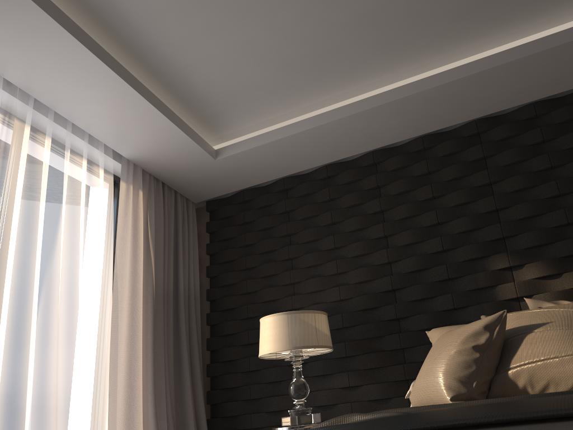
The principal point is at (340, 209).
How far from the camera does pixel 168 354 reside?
356 centimetres

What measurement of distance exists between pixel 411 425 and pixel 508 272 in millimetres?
2082

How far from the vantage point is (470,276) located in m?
3.24

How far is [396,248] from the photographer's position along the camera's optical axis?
3.52 meters

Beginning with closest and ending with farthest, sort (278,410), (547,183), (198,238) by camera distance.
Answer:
(547,183) < (278,410) < (198,238)

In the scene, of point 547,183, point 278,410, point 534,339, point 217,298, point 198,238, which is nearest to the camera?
point 534,339

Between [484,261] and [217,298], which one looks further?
[217,298]

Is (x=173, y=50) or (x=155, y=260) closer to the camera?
(x=173, y=50)

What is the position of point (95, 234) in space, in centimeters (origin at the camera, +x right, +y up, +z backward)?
(-156, -15, -314)

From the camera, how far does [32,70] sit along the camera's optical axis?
2.62 metres

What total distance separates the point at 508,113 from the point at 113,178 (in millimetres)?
2970

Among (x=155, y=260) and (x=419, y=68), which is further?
(x=155, y=260)

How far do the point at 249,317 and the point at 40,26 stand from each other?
2380mm

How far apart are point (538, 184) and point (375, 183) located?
1.15 metres

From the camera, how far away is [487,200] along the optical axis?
3.34 m

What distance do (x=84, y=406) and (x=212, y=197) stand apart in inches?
78.0

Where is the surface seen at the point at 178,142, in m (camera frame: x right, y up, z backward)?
(-1.13, 0.47, -3.44)

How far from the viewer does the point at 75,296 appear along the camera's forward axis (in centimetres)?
287

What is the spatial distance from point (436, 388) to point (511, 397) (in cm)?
39

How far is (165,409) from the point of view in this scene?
10.9ft

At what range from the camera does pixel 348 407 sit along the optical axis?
10.8 ft

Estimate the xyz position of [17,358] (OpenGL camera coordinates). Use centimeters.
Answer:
(-161, -74, -245)

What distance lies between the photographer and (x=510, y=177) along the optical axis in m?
3.35
